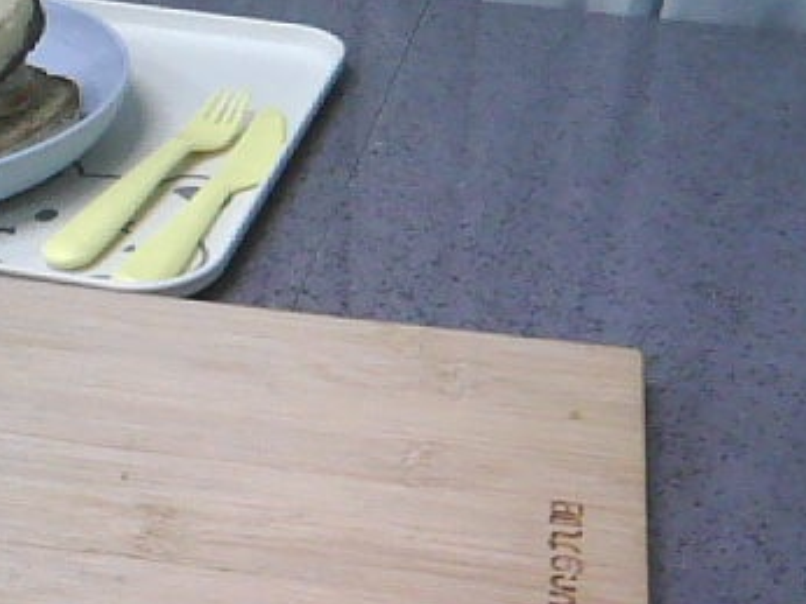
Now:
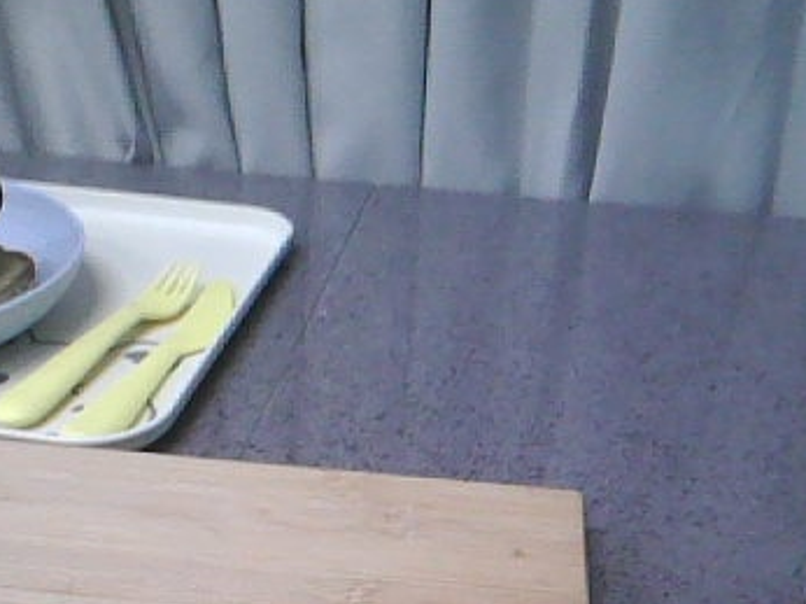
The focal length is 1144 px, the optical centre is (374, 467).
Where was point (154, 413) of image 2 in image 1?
[207, 256]
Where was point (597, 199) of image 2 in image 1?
[669, 16]
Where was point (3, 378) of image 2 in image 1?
[53, 214]
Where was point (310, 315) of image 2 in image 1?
[364, 148]
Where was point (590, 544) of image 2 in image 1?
[648, 404]
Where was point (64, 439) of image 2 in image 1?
[116, 284]
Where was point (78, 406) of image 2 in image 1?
[129, 247]
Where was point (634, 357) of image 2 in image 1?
[701, 199]
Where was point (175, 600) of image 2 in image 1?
[235, 459]
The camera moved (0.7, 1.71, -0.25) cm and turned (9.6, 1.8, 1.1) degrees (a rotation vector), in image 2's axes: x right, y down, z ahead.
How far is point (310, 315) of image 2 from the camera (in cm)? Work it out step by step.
Same point in image 1: (364, 148)
Lens distortion: small
Without the rotation = (364, 148) rotated by (-9.6, -1.8, -1.1) degrees = (325, 348)
Disparity in y = 348 - 315 = 33 px
Pixels from centre = 348 - 467 = -119 px
Depth = (focal length * move down - pixels from centre * move ahead) / disparity = (1144 * 1.71 - (-119) * (-0.25)) / 33 = (1956.24 - 29.75) / 33 = 1926.49 / 33 = 58.4 cm
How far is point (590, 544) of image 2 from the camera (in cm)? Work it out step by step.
Same point in image 1: (648, 404)
Lens distortion: small
Without the rotation = (648, 404) rotated by (-9.6, -1.8, -1.1) degrees = (612, 591)
Disparity in y = 591 - 544 = 47 px
Pixels from centre = 591 - 467 = 124 px
Depth = (focal length * move down - pixels from centre * move ahead) / disparity = (1144 * 1.71 - 124 * (-0.25)) / 47 = (1956.24 - (-31)) / 47 = 1987.24 / 47 = 42.3 cm
